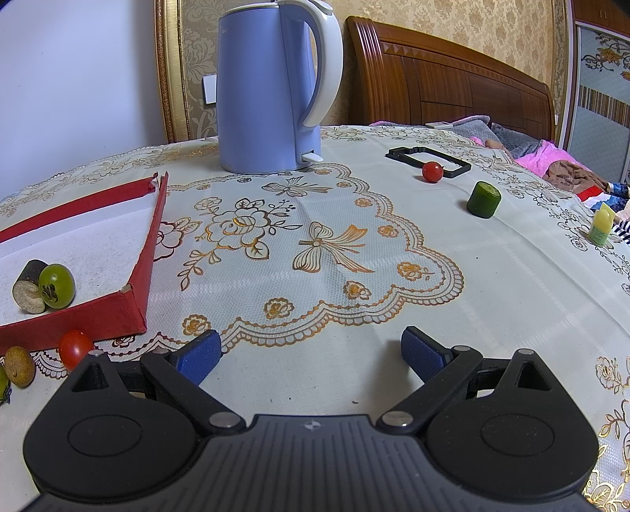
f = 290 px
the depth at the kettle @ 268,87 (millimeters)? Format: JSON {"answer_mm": 297}
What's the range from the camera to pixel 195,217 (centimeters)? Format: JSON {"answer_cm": 26.6}
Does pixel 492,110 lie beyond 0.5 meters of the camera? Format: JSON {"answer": true}
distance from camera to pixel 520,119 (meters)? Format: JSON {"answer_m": 1.234}
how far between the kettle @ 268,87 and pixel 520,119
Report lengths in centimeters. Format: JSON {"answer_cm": 168.8}
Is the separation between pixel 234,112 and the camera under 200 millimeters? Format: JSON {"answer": false}
